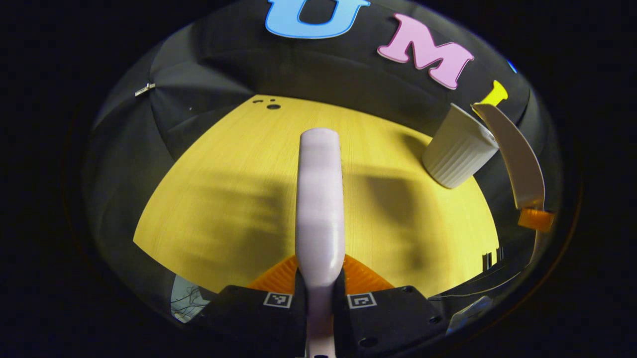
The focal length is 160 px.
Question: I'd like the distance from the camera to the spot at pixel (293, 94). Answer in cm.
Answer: 55.8 cm

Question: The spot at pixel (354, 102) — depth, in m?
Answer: 0.544 m

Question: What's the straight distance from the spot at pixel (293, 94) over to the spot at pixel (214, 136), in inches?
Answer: 15.1 in

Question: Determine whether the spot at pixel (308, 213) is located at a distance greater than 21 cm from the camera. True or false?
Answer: false

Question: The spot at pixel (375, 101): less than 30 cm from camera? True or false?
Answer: false

